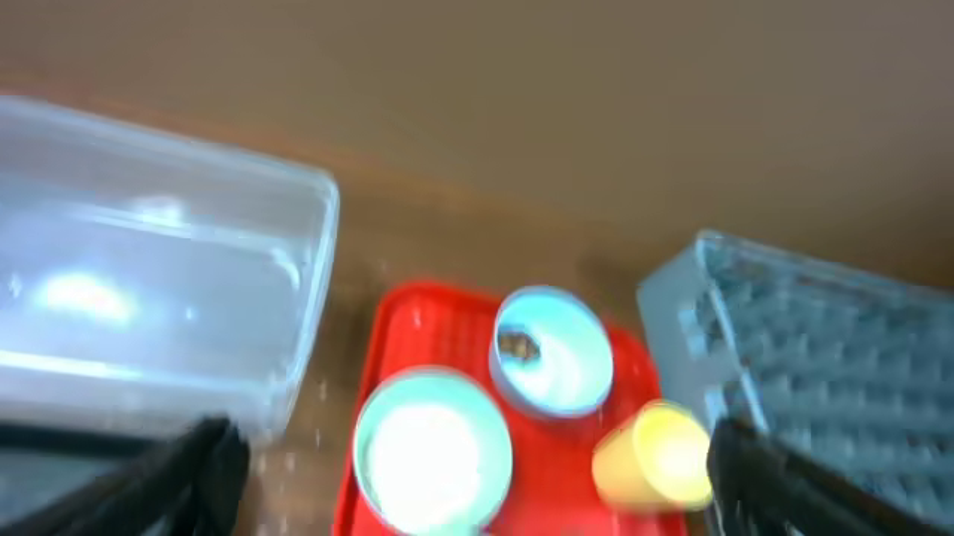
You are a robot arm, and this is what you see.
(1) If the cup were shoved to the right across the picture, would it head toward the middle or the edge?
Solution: The edge
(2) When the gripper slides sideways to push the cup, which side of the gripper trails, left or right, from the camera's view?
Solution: Left
